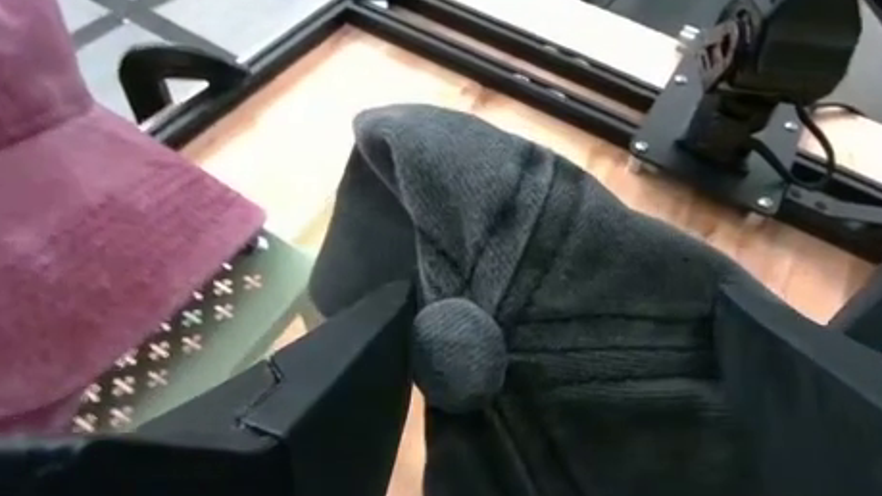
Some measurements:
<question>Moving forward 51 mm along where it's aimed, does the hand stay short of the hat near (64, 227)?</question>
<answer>Yes.</answer>
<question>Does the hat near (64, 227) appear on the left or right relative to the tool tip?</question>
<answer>Left.</answer>
